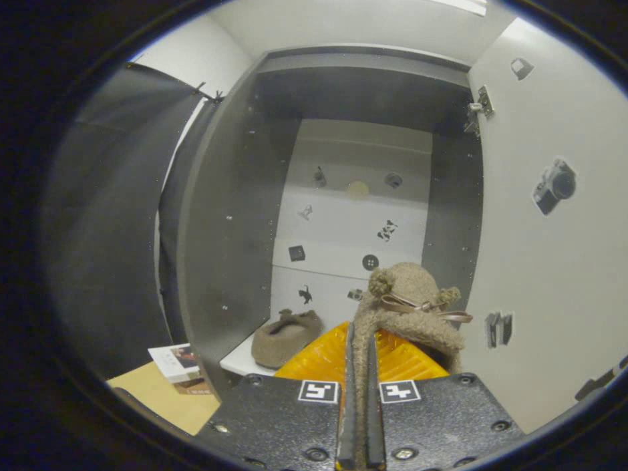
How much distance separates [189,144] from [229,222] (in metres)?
0.866

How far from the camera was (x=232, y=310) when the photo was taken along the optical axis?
0.353 metres

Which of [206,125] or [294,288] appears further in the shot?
[206,125]

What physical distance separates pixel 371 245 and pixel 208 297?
0.346m

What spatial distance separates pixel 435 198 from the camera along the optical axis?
15.28 inches

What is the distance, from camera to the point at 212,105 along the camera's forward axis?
2.776ft

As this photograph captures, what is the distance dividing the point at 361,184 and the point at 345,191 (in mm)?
42

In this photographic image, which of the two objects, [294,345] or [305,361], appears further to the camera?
[294,345]

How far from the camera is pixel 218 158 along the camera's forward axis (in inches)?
10.44

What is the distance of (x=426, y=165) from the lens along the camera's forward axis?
1.409 feet

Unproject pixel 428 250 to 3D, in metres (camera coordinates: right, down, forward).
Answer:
(0.232, 0.035, 0.395)

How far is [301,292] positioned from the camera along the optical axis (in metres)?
0.487

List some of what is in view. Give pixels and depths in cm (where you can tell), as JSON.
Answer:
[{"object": "booklet", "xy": [175, 362]}, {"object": "tan slipper", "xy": [413, 308]}, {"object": "white bottom shelf", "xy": [236, 361], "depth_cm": 29.9}, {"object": "shoe cabinet", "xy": [223, 215], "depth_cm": 30.8}]

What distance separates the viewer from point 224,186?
0.972ft

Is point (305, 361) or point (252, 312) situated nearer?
point (305, 361)

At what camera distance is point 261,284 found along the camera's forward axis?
45.9 cm

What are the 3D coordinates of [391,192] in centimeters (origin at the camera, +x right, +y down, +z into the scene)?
(16.9, -11.1, 44.9)

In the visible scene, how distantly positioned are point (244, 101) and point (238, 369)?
19.47 inches
